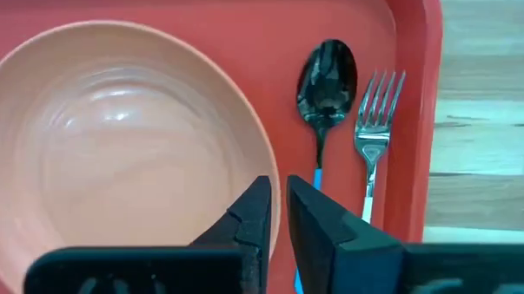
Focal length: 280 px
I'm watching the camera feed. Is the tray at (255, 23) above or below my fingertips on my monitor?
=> above
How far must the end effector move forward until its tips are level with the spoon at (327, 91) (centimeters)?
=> 9.9cm
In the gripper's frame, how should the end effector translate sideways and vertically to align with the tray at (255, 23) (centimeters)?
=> left by 0.9cm; up by 6.3cm
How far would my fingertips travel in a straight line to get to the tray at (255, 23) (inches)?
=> 5.8in
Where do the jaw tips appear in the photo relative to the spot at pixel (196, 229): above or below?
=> above
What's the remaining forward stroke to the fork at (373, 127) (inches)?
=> 4.1in
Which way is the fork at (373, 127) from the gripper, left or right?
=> right
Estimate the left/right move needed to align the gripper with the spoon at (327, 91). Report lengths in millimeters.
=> right by 41mm
